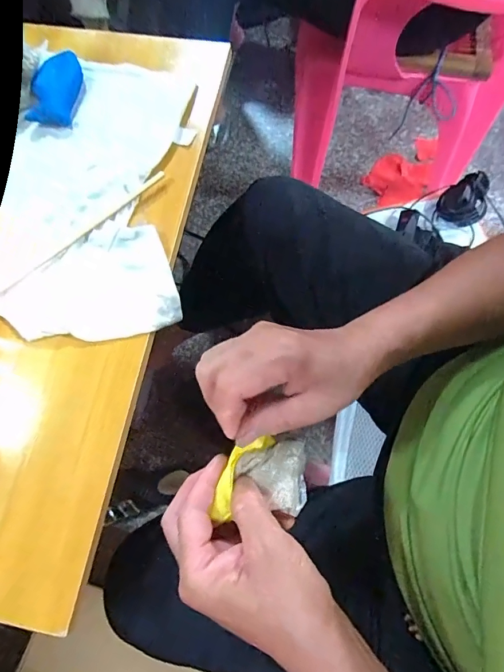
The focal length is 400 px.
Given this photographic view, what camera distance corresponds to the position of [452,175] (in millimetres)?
857

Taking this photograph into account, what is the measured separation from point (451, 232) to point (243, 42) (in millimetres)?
739

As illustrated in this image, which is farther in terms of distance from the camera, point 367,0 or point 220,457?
point 367,0

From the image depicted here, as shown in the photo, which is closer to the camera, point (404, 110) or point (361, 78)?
point (361, 78)

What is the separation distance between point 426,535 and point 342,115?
1034mm

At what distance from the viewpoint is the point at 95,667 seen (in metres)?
0.572

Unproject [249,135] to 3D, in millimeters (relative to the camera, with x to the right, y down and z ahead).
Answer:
(-5, -521, 1035)

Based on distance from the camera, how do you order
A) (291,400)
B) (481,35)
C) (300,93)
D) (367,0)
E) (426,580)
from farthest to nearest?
(300,93) > (481,35) > (367,0) > (426,580) > (291,400)

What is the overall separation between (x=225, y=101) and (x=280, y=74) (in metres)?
0.170

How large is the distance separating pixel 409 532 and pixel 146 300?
300 millimetres

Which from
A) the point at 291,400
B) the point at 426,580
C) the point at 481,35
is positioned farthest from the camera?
the point at 481,35

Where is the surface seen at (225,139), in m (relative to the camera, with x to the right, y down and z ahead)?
(-0.069, -0.512, 1.037)

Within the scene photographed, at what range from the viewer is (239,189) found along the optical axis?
1.009m

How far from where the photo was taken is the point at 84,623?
1.991 ft

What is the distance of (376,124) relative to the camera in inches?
40.65

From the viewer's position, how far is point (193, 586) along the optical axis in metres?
0.216

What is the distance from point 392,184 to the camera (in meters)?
0.976

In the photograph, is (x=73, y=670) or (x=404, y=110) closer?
(x=73, y=670)

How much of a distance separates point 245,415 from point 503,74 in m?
0.743

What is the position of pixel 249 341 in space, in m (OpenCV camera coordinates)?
(-0.002, 0.003, 0.253)

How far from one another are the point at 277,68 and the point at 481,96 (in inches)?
22.69

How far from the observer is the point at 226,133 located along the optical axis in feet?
3.408

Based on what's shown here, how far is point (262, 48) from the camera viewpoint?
102.2cm
